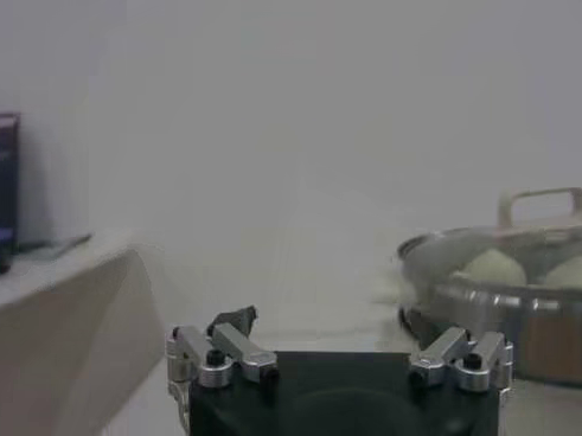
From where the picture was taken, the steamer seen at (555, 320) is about 10.7 in away.
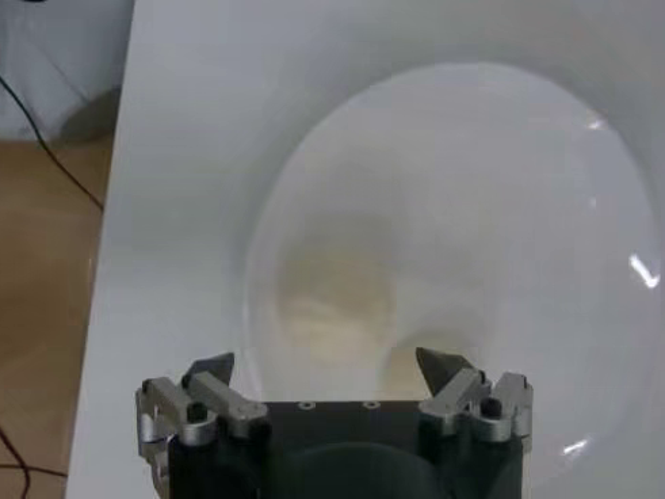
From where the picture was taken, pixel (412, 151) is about 12.3 in away.
